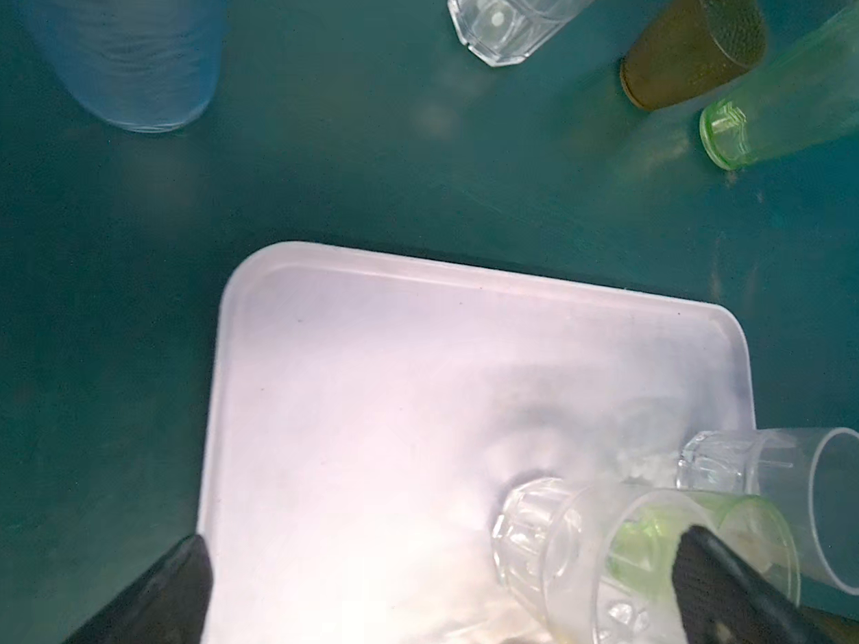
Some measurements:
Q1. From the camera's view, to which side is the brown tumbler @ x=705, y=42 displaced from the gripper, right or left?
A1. right

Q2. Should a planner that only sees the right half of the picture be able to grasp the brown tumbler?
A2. yes

